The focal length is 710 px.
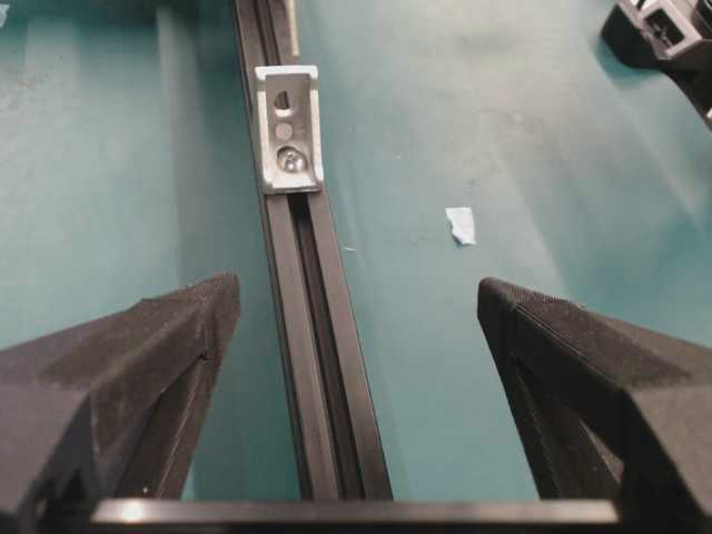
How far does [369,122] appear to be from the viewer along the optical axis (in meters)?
0.299

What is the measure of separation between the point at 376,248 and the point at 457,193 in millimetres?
45

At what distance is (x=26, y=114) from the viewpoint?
27.3 centimetres

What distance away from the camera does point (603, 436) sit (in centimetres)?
9.7

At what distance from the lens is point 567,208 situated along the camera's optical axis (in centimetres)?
28.4

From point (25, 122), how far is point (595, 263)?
0.225m

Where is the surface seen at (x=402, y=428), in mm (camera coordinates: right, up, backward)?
(18, -52, -220)

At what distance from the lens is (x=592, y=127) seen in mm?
316

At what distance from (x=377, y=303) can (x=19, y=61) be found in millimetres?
179

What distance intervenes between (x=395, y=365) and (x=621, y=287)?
0.095 m

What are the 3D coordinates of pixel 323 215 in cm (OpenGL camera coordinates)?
(-0.7, 1.4, -21.7)

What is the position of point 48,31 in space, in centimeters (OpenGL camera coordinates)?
(-12.7, 9.9, -30.1)

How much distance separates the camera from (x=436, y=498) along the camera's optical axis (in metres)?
0.208

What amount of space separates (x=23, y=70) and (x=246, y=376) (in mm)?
164

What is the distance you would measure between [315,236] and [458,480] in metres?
0.085

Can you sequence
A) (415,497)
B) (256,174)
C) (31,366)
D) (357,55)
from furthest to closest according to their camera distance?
1. (357,55)
2. (256,174)
3. (415,497)
4. (31,366)

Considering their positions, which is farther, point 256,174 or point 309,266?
point 256,174

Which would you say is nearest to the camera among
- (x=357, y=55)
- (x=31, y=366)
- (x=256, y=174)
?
(x=31, y=366)

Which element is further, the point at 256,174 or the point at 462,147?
the point at 462,147

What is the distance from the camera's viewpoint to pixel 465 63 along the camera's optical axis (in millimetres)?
331

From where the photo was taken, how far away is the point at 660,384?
0.304 ft

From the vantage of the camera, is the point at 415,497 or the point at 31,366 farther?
the point at 415,497

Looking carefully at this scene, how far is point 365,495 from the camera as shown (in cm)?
16.7
